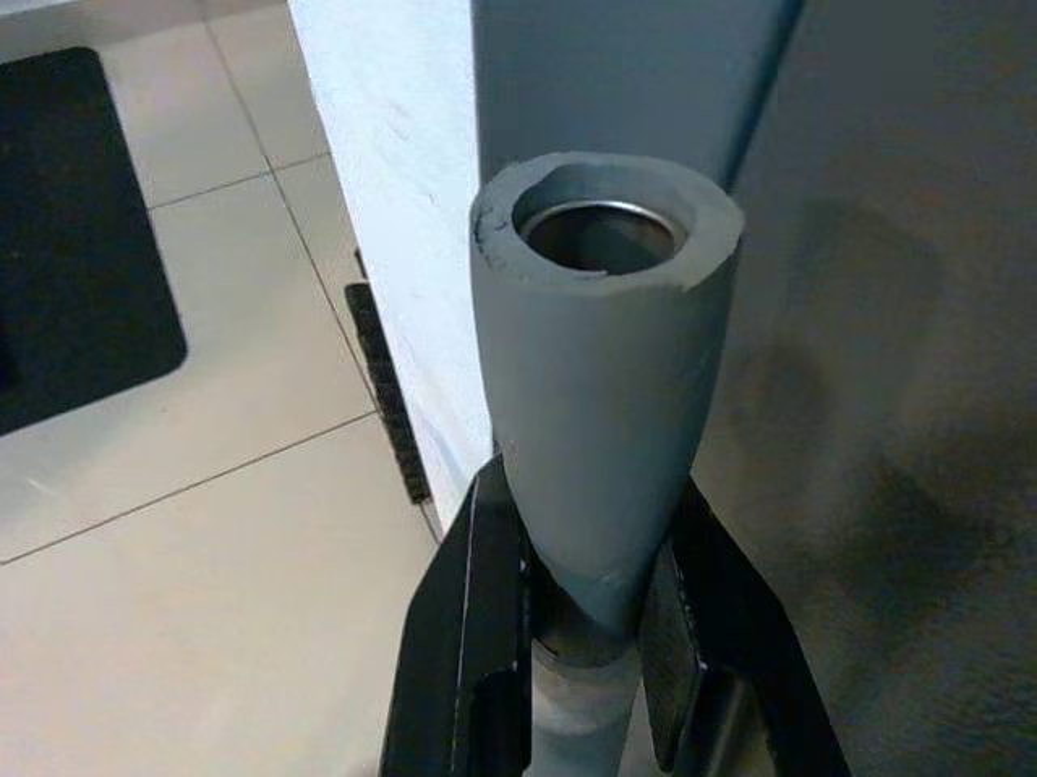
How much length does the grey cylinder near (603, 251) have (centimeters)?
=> 4.5 cm
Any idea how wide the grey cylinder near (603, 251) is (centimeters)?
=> 2.2 cm
